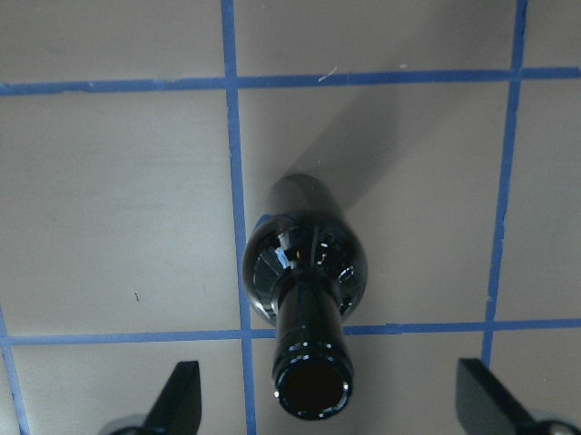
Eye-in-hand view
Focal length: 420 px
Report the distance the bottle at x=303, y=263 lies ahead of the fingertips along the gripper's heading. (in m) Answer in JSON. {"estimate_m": 0.061}
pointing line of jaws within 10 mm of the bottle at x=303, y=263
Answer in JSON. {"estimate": false}
